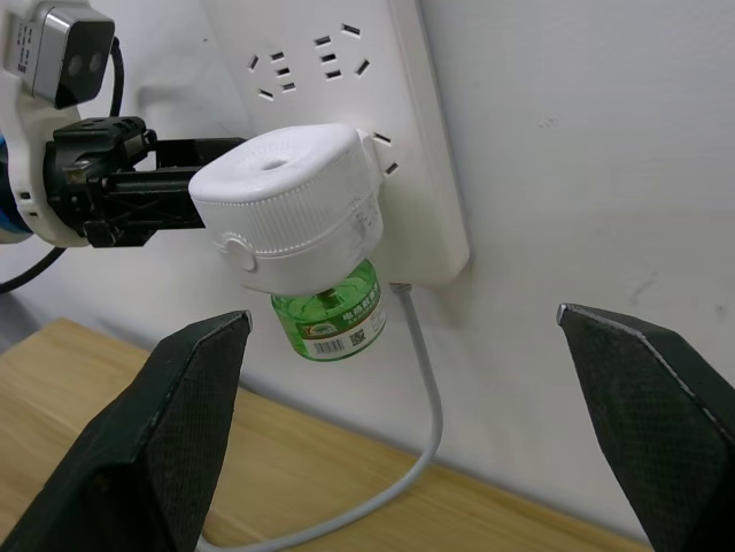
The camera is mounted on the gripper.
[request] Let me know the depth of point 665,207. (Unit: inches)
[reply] About 6.8 in.
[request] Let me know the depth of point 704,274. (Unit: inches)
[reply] About 7.0 in.
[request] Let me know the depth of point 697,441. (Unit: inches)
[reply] About 2.5 in.
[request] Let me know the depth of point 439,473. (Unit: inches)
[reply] About 12.6 in.
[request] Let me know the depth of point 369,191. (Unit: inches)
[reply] About 6.0 in.
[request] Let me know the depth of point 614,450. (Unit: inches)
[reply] About 3.3 in.
